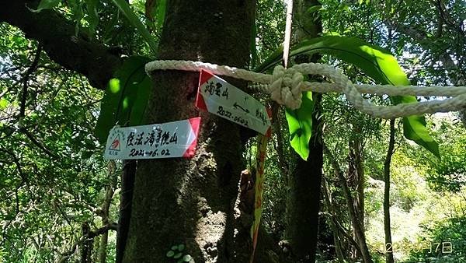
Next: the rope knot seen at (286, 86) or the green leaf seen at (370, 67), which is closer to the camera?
The rope knot is in front.
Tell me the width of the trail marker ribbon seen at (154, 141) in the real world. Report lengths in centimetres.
Maybe 6.2 cm.
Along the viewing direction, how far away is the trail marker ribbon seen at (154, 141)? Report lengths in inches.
Its depth is about 50.6 in.
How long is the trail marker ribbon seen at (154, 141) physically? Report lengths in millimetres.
around 171 mm
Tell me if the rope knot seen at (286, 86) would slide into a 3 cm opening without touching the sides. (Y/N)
N
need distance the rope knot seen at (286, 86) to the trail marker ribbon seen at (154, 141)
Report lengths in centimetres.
Straight line: 26.3 cm.
